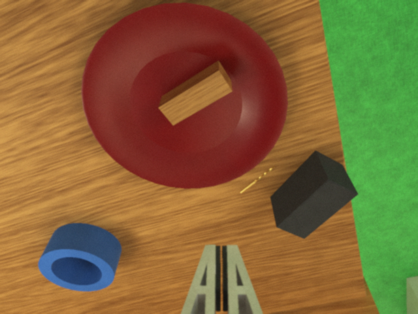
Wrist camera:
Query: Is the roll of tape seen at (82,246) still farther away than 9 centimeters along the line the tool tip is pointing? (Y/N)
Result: Y.
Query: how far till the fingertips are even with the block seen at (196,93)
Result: That'd be 20.9 centimeters.
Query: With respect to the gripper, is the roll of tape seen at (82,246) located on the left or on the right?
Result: For the roll of tape seen at (82,246), it's left.
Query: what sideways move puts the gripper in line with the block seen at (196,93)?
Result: Around 2.3 centimeters to the left.
